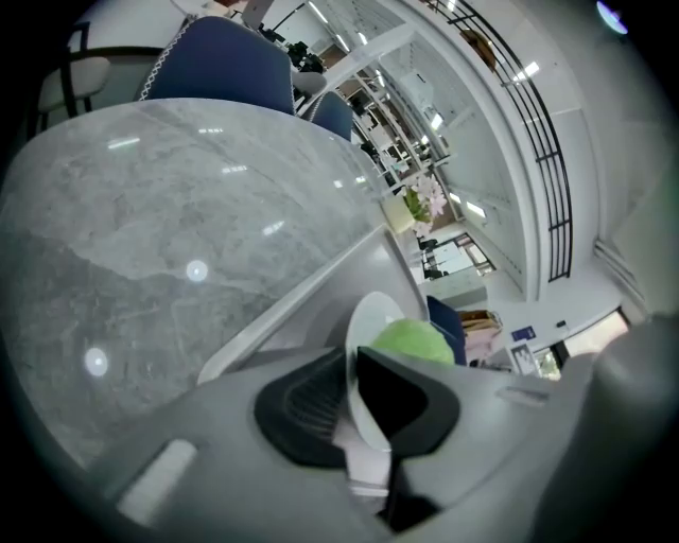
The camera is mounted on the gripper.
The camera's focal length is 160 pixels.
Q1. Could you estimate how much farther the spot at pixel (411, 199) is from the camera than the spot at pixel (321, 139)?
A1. 117 mm

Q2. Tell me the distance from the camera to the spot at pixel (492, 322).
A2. 2410 mm

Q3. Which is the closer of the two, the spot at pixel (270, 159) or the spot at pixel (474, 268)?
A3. the spot at pixel (270, 159)

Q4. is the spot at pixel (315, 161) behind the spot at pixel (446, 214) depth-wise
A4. no

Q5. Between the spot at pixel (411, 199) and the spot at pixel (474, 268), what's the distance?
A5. 4777 mm

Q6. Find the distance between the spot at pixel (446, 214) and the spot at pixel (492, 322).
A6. 4293 mm

